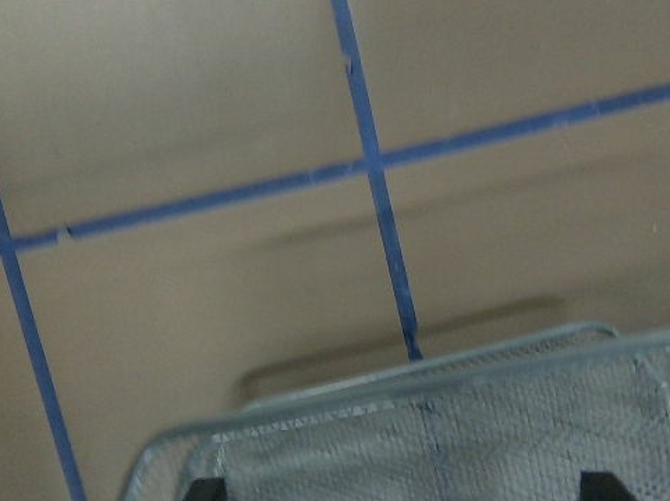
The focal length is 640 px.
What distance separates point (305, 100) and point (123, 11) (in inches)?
4.82

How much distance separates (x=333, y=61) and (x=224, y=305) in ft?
0.54

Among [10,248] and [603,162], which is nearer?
[603,162]

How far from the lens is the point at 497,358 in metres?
0.39

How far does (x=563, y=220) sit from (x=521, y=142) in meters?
0.05

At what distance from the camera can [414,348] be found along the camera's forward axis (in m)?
0.40

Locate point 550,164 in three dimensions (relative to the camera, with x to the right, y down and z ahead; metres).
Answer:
(0.129, -0.051, 0.381)

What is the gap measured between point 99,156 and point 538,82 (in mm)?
270

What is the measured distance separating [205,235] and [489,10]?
218 millimetres

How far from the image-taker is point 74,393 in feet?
1.37

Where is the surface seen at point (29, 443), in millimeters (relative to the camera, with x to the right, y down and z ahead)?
(-199, 126, 424)

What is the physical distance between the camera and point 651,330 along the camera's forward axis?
38.5 centimetres

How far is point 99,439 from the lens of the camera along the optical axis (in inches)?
16.55

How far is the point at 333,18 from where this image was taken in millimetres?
384

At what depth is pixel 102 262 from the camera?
40.9 cm

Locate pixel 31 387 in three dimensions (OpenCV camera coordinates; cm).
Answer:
(-19.6, 8.9, 42.0)

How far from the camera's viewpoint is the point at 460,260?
0.39 meters

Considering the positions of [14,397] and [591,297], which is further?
[14,397]

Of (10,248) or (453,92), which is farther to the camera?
(10,248)

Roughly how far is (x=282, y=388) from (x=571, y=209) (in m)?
0.21

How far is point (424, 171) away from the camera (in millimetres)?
388
